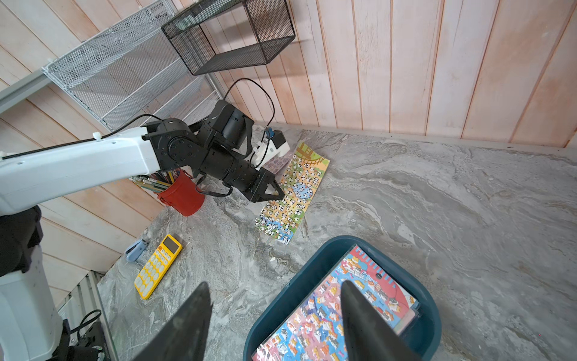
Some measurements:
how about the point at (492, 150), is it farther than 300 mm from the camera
Yes

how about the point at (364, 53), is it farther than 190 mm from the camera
Yes

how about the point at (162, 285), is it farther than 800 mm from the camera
No

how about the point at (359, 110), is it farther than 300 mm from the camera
Yes

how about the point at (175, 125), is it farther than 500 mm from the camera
No

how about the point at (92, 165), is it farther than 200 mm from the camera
Yes

